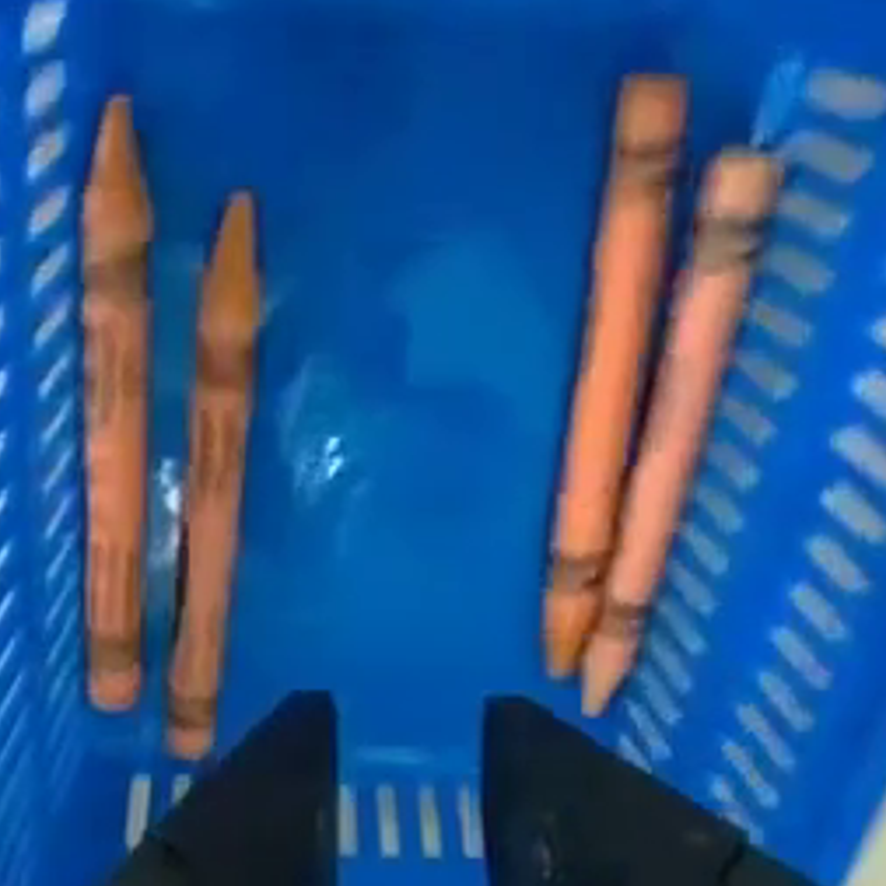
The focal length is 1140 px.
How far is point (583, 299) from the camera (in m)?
0.157
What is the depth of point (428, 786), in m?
0.196
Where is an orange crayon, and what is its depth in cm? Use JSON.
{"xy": [646, 127], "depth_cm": 14.1}
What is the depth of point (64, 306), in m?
0.143
